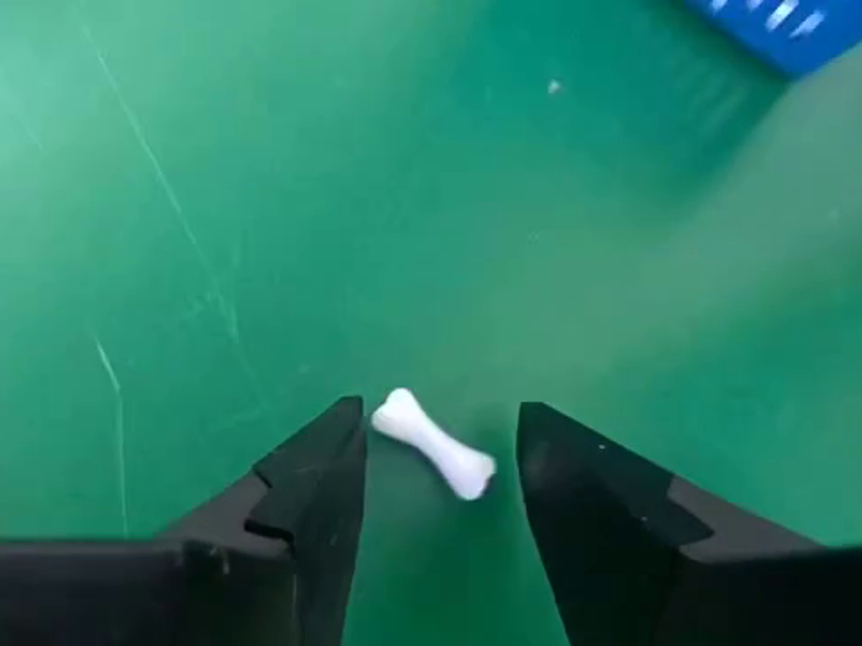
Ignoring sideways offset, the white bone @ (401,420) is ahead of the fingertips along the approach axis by 9 mm.
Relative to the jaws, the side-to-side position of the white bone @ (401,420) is 8 mm to the left.
